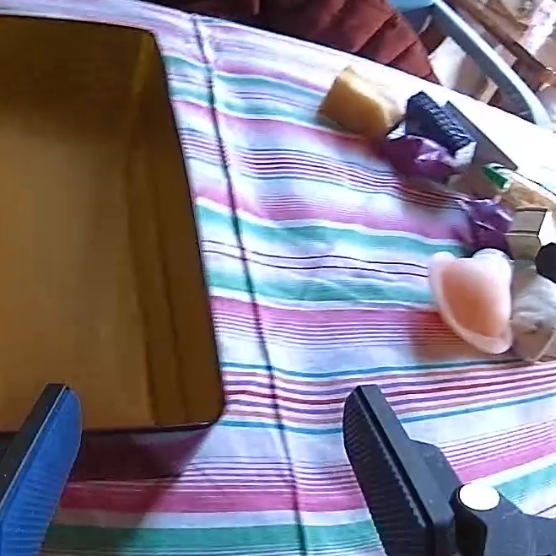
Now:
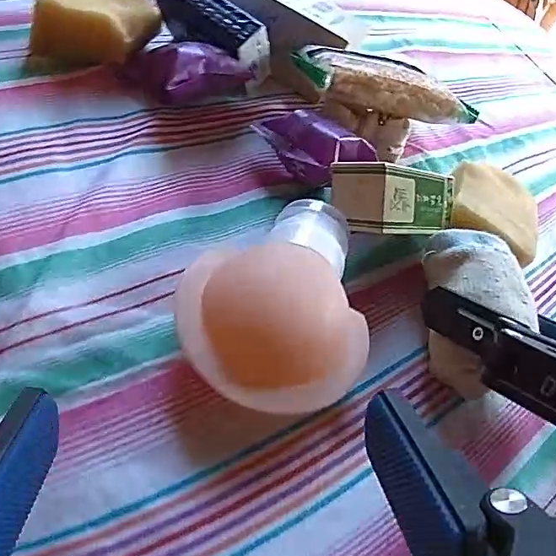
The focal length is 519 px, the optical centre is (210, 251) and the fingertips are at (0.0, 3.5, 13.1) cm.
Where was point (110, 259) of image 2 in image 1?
[378, 244]
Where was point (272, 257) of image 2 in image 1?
[480, 262]
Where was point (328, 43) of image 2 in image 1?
[506, 165]
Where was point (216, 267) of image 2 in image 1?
[449, 263]
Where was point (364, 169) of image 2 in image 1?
[526, 238]
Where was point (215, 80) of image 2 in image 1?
[440, 167]
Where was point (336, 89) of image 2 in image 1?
[509, 193]
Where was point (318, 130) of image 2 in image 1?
[499, 214]
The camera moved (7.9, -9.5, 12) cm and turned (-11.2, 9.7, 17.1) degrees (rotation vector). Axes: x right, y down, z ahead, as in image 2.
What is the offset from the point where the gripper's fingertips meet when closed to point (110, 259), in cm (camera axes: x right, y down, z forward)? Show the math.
Match in image 1: (378, 244)
Lens distortion: too large to triangulate
Depth by eye ≈ 20.9 cm
Right of the camera = (x − centre x) × depth ÷ focal length = (110 − 210) × 20.9 ÷ 519 = -4.0 cm
Down from the camera = (y − centre y) × depth ÷ focal length = (259 − 251) × 20.9 ÷ 519 = 0.3 cm
From the fingertips = (right, down, depth) − fingertips = (-4.0, 0.3, 20.9) − (0.0, 3.5, 13.1) = (-4.0, -3.2, 7.8) cm
Would closing now pinch that exact spot? no
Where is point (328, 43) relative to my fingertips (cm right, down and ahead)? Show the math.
Match in image 1: (506, 165)
Lens distortion: too large to triangulate
Depth by eye ≈ 29.4 cm
Right of the camera ≈ 7.2 cm
Down from the camera ≈ -12.8 cm
From the fingertips = (right, down, depth) − fingertips = (7.2, -12.8, 29.4) − (0.0, 3.5, 13.1) = (7.2, -16.3, 16.3) cm
Would closing now pinch that exact spot? no
